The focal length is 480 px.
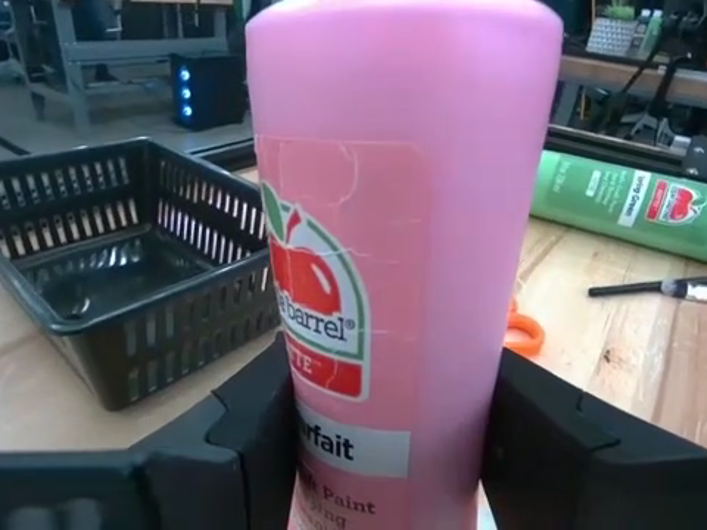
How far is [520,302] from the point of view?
0.263 meters

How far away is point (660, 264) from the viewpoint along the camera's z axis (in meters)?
0.317

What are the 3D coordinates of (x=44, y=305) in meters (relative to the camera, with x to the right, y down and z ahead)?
(-0.089, 0.012, 0.134)

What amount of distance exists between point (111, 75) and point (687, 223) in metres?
3.794

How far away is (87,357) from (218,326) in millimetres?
49

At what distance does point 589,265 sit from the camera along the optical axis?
0.309 metres

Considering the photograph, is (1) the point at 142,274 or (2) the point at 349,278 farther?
(1) the point at 142,274

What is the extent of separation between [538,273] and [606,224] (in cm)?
8.4

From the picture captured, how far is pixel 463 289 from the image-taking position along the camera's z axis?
65 mm

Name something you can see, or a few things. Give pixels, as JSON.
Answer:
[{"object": "black mesh tray", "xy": [92, 280]}]

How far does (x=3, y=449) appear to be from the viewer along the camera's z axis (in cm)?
15.1

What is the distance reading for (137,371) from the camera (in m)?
0.161

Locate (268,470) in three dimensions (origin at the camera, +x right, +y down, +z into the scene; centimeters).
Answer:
(-1.2, 2.9, 6.7)

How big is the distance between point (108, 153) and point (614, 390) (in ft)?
0.930

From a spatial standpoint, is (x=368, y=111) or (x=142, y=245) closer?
(x=368, y=111)

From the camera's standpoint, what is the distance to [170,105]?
3469mm

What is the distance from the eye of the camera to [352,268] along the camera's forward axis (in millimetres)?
63

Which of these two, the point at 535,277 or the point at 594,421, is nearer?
the point at 594,421
